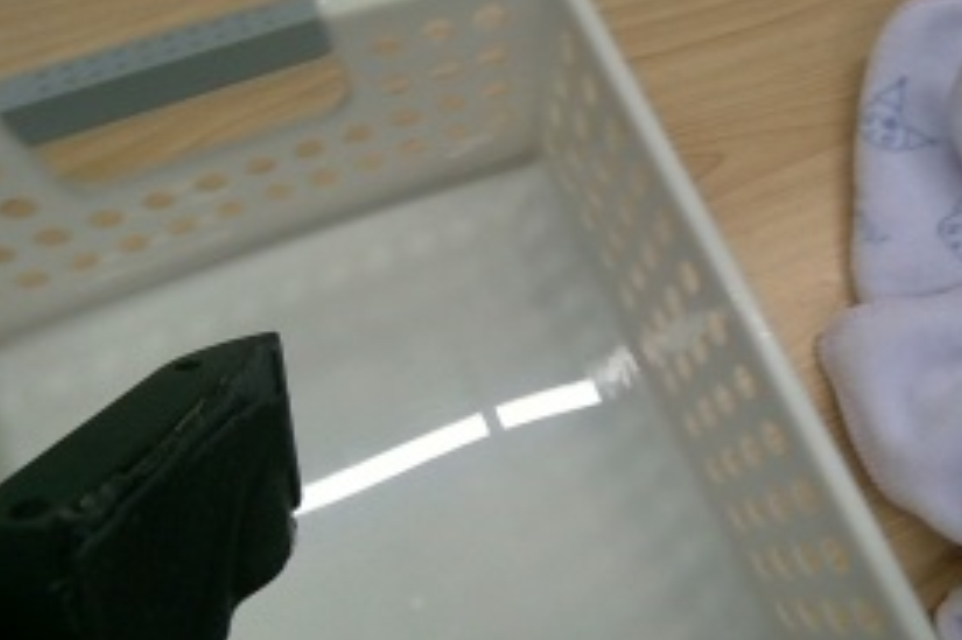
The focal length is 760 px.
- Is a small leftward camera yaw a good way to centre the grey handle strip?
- yes
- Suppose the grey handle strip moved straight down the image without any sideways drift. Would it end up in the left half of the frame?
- yes
